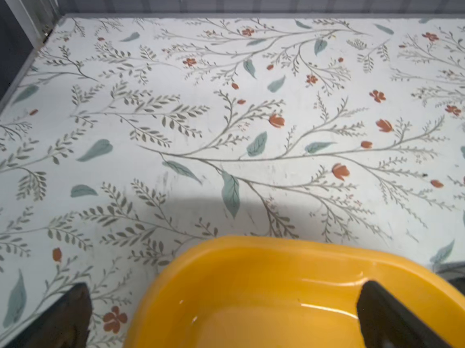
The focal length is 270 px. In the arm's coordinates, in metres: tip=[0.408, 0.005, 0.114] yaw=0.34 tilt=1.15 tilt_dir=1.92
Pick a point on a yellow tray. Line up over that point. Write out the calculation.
Yellow tray: pixel (246, 314)
Where the gripper would land: (225, 335)
Gap right in the picture ≈ 0.014 m
Gap up in the picture ≈ 0.011 m
Picture right, in the arm's axes = (cos(yaw), sin(yaw)) = (cos(0.34), sin(0.34)) = (0.943, 0.333)
Picture up, in the arm's axes = (-sin(yaw), cos(yaw)) = (-0.333, 0.943)
Move = gap right × picture right + gap up × picture up = 0.014 × (0.943, 0.333) + 0.011 × (-0.333, 0.943) = (0.010, 0.015) m
Goal = tip + move = (0.408, 0.005) + (0.010, 0.015) = (0.418, 0.020) m
Length of the move = √(0.010² + 0.015²) = 0.018 m
Lined up already (within 0.02 m)? 0.018 < 0.02, so yes
